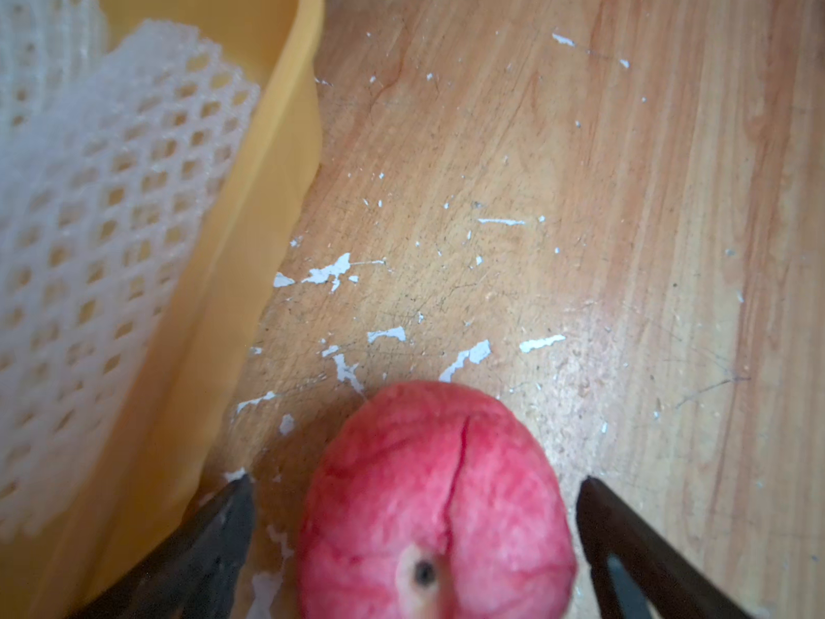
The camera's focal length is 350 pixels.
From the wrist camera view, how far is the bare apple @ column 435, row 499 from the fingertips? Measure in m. Looks like 0.033m.
